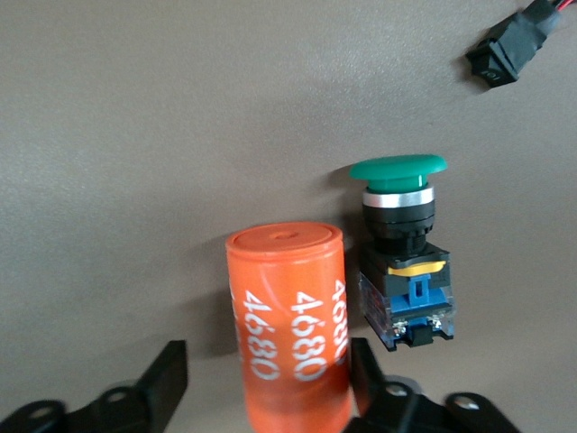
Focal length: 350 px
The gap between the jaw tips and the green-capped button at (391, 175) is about 9.8 centimetres.
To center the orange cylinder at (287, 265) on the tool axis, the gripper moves 0.9 centimetres to the right and 5.0 centimetres up.
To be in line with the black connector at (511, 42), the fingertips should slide 10.4 centimetres to the right.
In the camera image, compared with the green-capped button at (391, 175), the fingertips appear lower.
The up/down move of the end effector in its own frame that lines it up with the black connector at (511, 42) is 13.9 centimetres up.
